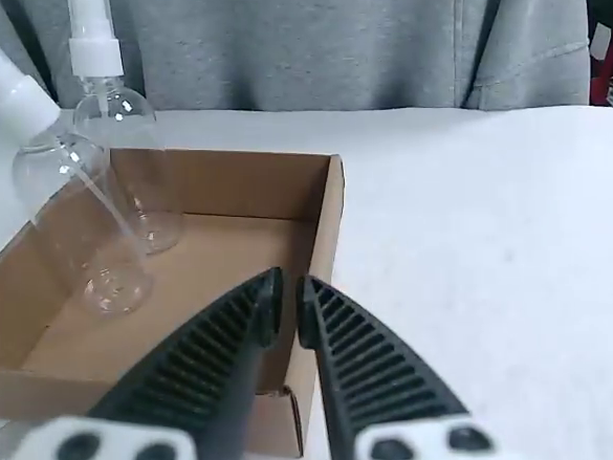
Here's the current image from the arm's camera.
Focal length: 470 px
Of the upright bottle @ <118, 119> and the surface at <372, 381>, the one in front from the camera's view is the surface at <372, 381>.
The estimated depth of the surface at <82, 63> from the camera is 0.258 m.
Relative to the camera, the surface at <364, 265> sits at a depth of 0.313 m.
The camera sees the surface at <487, 25> at a depth of 0.439 m.
Of the pair the surface at <496, 38> and the surface at <274, 215>, the one farther out is the surface at <496, 38>.
From the lens, the surface at <132, 189> is about 0.298 m away.
